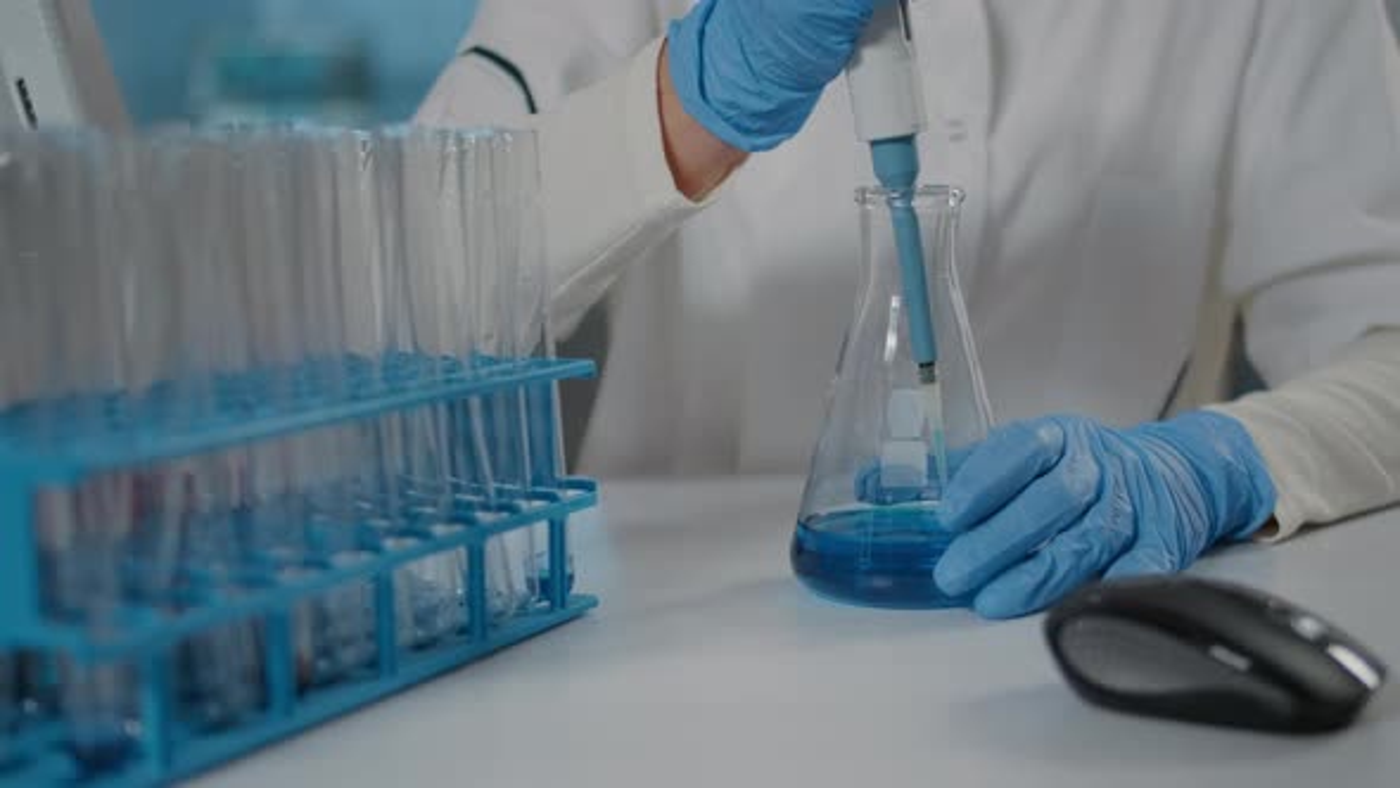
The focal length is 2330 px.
### How long does the erlenmeyer flask at (893, 426) measure from end to end?
A: 237 millimetres
B: 87 millimetres
C: 143 millimetres
C: 143 millimetres

### What is the length of the black computer mouse at its widest or tallest, whichever is longer?
A: 97 millimetres
B: 283 millimetres
C: 484 millimetres
D: 166 millimetres
A: 97 millimetres

### Compare the depth of the black computer mouse and the blue nitrile glove at (1097, 506); which is closer to the camera?
A: the black computer mouse
B: the blue nitrile glove
A: the black computer mouse

### Looking at this photo, what's the depth of the erlenmeyer flask at (893, 426)?
A: 796 millimetres
B: 1690 millimetres
C: 374 millimetres
A: 796 millimetres

